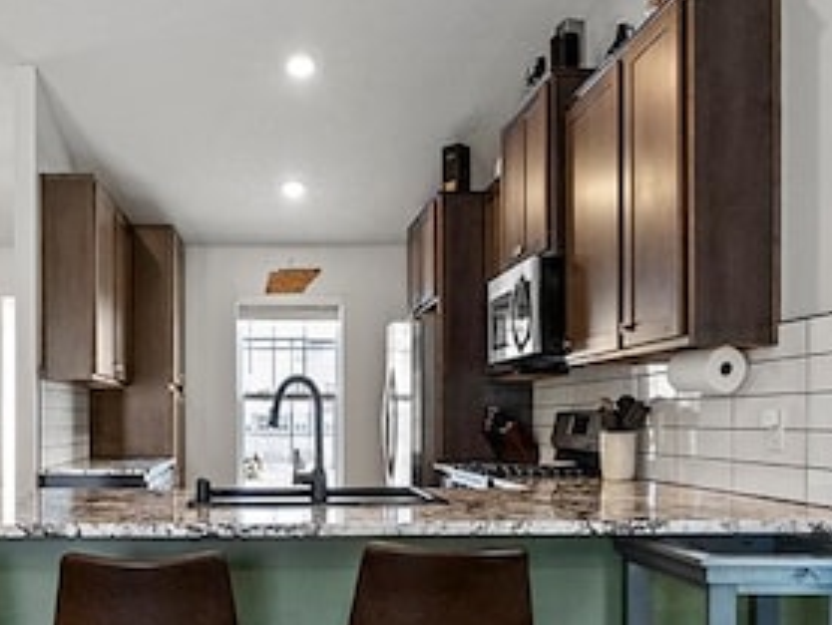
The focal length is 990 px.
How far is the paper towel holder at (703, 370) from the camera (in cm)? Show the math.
Edges: (667, 369), (749, 369)
True size ~ 23.5 cm
Apparent size = 749 - 667 = 82 px
Depth = focal length * true size / apparent size = 990 * 23.5 / 82 = 283.7 cm
